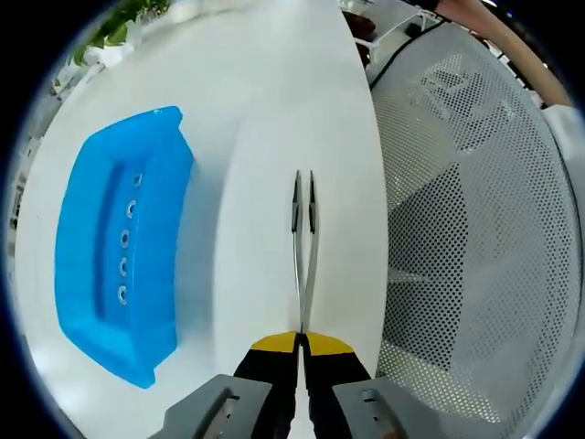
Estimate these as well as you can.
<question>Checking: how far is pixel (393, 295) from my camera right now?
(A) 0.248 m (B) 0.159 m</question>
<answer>B</answer>
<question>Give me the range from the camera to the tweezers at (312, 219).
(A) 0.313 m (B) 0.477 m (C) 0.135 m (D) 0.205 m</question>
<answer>C</answer>
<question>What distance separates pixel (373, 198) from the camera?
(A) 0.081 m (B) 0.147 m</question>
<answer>B</answer>
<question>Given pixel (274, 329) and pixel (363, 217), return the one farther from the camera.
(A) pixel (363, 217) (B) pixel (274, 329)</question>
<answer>A</answer>
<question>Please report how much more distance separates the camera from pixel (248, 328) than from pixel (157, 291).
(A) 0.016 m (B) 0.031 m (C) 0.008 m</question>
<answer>B</answer>
